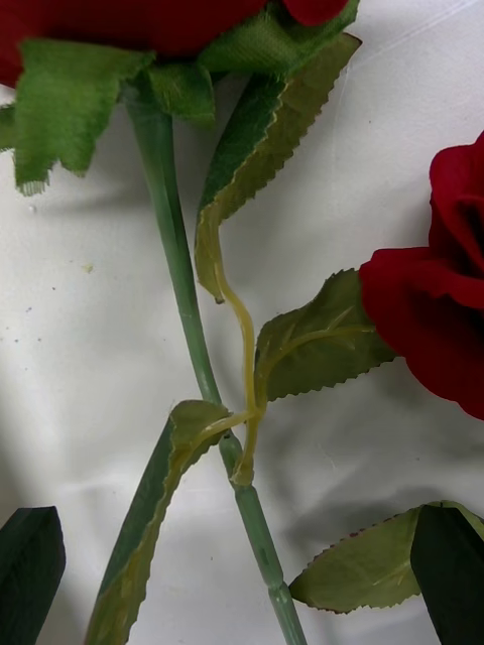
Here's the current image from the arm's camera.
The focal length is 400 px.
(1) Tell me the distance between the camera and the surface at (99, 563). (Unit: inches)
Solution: Around 4.9 inches
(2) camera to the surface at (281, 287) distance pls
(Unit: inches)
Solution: Around 4.3 inches
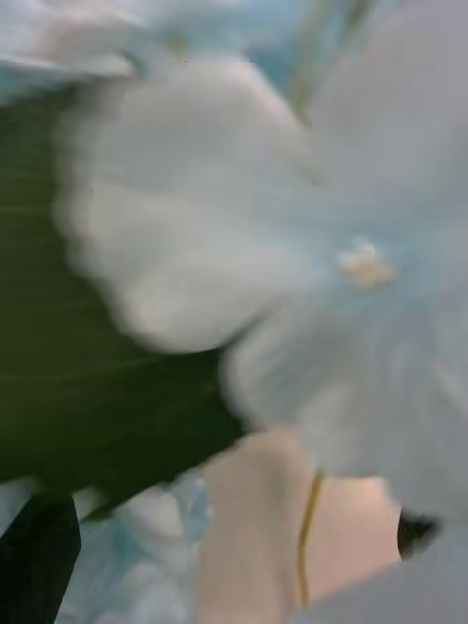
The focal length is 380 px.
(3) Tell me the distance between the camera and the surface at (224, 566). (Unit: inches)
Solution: Around 6.9 inches
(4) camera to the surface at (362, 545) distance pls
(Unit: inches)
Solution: Around 6.2 inches
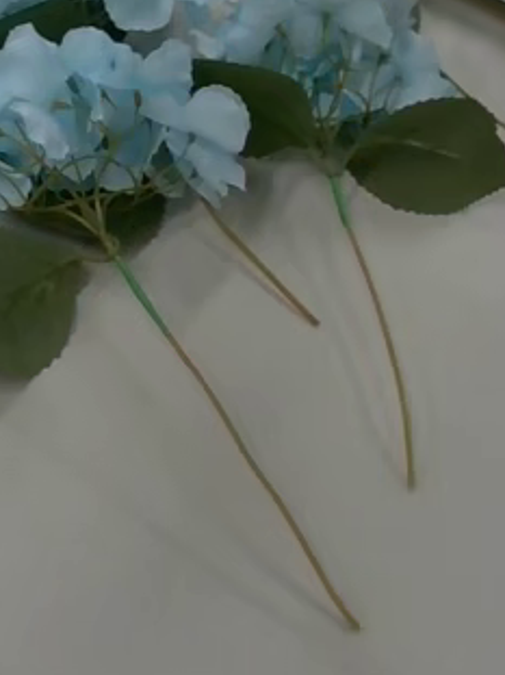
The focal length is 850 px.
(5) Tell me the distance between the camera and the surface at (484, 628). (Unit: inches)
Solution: Around 16.2 inches
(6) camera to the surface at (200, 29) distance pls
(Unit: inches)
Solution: Around 18.4 inches
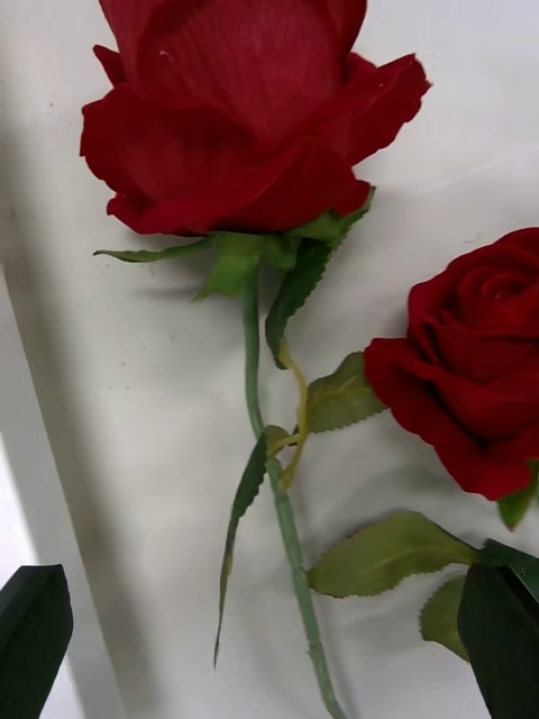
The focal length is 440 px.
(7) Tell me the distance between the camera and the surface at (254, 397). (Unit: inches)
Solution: Around 6.7 inches
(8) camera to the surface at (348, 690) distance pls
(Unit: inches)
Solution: Around 7.8 inches
